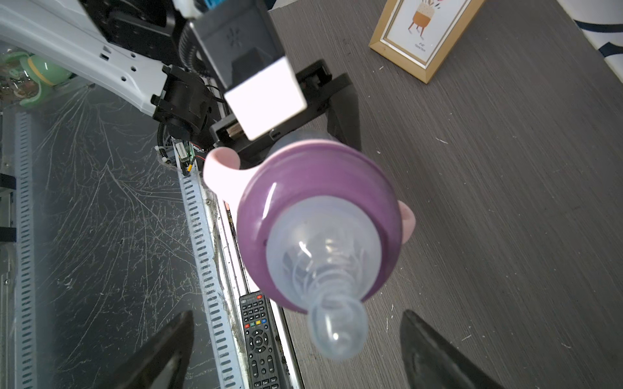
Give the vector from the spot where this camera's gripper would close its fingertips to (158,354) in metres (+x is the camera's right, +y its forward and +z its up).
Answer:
(-0.046, -0.025, 0.003)

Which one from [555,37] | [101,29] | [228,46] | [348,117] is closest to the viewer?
[228,46]

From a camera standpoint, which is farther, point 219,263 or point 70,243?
point 70,243

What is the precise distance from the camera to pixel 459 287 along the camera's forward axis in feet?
1.151

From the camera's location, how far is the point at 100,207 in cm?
46.7

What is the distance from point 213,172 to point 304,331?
337mm

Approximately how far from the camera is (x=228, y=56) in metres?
0.083

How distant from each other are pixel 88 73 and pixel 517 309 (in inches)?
26.63

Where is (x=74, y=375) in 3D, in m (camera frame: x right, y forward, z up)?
(-0.413, 0.398, -0.307)

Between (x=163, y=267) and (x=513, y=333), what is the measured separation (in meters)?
0.597

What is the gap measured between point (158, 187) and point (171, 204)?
5.0 centimetres

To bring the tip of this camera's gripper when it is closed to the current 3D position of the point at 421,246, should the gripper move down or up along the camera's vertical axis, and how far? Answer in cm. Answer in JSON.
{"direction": "down", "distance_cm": 2.9}

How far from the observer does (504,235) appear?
1.177ft

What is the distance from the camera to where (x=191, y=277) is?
40.8 centimetres

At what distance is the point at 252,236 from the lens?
7.9 cm

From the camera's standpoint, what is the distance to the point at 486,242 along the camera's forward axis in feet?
1.181

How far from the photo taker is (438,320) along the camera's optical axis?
34.5 cm

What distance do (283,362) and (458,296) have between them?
0.300 metres

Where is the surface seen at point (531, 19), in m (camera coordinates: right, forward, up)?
(0.464, 0.435, 0.328)

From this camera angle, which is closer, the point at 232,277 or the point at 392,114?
the point at 232,277

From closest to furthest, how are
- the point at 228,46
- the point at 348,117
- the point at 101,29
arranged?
the point at 228,46
the point at 348,117
the point at 101,29

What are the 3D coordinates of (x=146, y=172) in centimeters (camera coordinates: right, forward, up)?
(-33.1, 47.0, 4.9)

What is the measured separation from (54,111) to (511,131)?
3.320 ft

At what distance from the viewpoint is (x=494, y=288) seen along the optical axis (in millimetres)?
345

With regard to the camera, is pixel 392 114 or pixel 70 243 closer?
pixel 392 114

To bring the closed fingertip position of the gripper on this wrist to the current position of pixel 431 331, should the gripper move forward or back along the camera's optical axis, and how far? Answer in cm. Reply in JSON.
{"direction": "back", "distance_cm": 1.7}

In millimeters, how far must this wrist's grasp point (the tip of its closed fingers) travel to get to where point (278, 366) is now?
318
